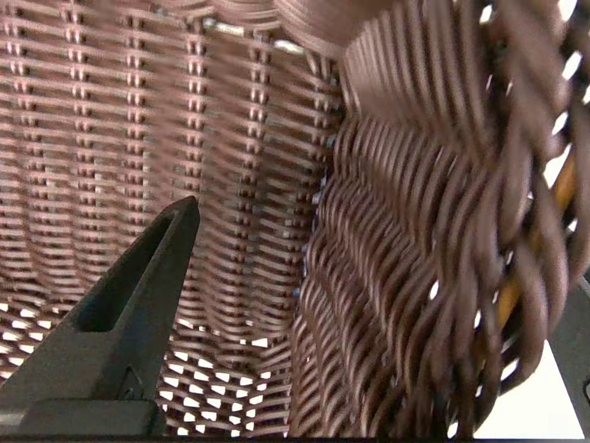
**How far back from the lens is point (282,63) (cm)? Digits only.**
15.2

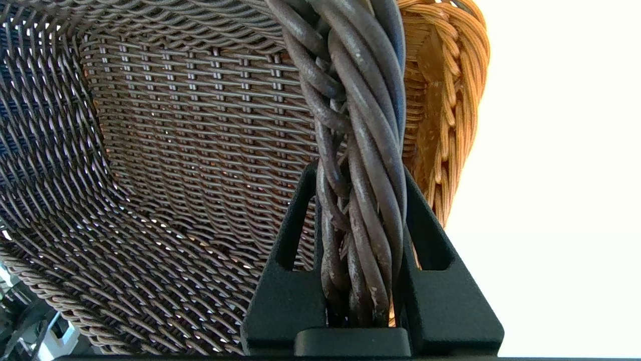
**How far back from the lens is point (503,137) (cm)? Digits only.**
25.9

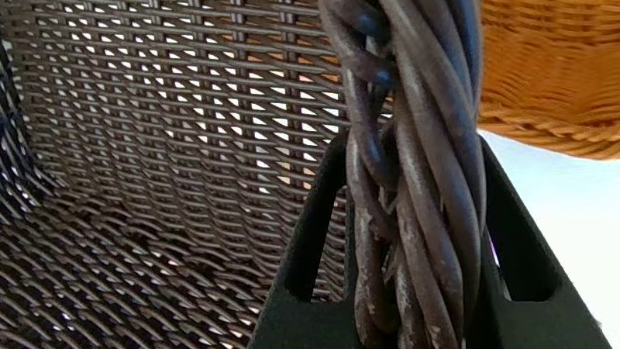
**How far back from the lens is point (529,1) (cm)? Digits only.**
31.3

